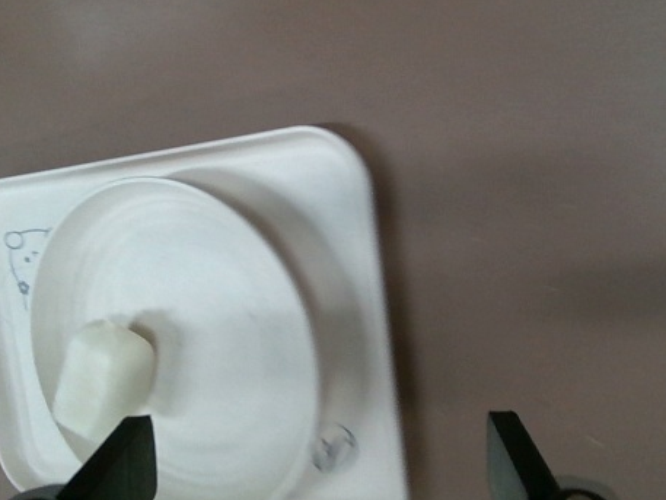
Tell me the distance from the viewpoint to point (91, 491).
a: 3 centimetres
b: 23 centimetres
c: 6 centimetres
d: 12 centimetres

d

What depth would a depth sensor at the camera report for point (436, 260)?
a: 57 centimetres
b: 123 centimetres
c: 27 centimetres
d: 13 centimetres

c

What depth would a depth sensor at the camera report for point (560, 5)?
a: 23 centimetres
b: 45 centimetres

a

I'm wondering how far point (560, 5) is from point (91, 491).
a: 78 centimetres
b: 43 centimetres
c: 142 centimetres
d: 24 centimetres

d

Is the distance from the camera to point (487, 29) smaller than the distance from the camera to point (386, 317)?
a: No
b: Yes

b

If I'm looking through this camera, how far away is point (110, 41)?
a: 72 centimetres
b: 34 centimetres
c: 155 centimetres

b

